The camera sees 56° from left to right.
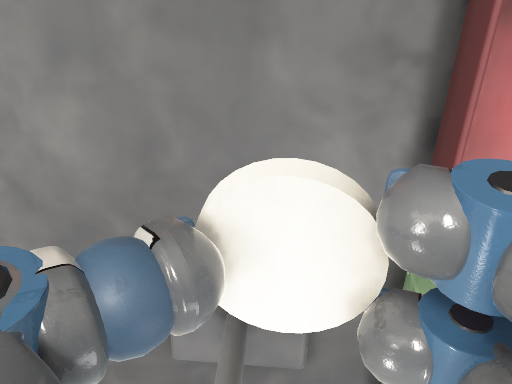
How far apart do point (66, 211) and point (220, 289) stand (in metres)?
0.25

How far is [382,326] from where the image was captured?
10.2cm

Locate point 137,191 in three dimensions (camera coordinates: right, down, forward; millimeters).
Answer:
(-75, 0, 303)

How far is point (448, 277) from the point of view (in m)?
0.09

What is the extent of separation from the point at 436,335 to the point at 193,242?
0.169 feet

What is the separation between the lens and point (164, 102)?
27.2 cm

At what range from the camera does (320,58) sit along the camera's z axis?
25.3 centimetres

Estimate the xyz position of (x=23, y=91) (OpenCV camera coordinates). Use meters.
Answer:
(-0.133, -0.058, 0.275)

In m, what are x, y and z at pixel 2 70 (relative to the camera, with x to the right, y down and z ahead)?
(-0.142, -0.068, 0.270)

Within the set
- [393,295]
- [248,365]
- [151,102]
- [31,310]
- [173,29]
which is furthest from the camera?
[248,365]

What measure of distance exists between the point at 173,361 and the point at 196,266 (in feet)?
1.03

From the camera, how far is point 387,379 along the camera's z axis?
10.2 cm

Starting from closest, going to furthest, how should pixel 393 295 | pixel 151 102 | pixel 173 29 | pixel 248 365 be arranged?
pixel 393 295
pixel 173 29
pixel 151 102
pixel 248 365

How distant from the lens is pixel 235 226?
4.10 inches

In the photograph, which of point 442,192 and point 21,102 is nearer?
point 442,192

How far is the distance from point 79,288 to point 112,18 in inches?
8.10

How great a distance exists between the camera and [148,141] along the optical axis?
285mm

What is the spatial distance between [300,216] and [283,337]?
257 mm

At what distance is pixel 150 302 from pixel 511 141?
0.792 ft

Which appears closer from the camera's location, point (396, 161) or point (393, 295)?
point (393, 295)

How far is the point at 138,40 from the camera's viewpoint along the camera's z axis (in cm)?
25.6

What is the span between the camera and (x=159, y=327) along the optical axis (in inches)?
3.51

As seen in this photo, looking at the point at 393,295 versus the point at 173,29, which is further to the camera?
the point at 173,29
